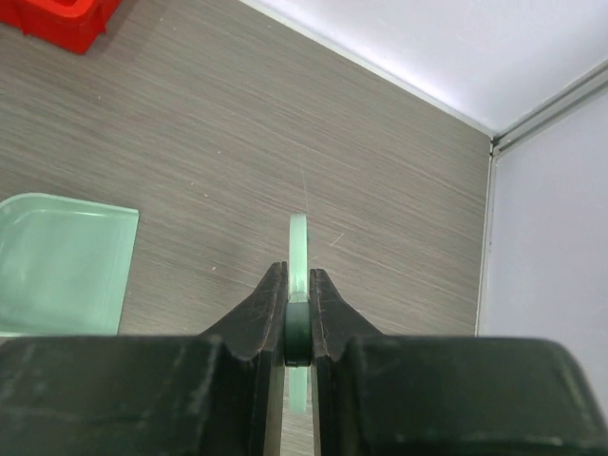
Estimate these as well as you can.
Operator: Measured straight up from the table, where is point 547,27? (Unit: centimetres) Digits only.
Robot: 17.6
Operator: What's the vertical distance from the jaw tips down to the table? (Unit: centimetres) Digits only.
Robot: 29.0
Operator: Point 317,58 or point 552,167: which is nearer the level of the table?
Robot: point 317,58
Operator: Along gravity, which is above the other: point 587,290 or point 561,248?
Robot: point 587,290
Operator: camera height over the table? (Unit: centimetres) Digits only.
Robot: 42.8
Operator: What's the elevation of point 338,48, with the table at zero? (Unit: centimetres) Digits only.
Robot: 0.0
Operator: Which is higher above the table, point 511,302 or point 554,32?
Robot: point 554,32
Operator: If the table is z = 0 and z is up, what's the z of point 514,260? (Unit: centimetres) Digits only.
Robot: 1.9
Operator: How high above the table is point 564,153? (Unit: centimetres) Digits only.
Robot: 10.4
